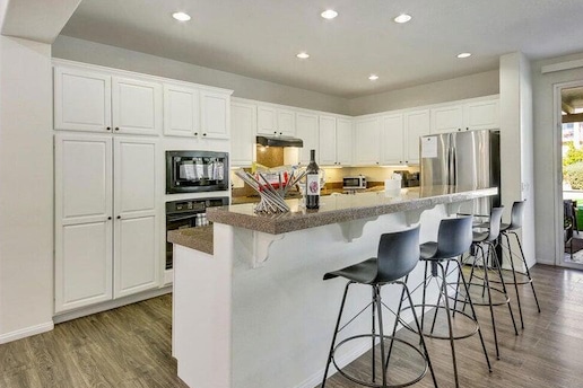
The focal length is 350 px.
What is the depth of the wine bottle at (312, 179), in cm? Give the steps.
Opposite edges: (312, 149), (312, 210)
Actual size ~ 31.9 cm
Apparent size = 210 - 149 = 61 px
Depth = focal length * actual size / apparent size = 350 * 31.9 / 61 = 183.0 cm
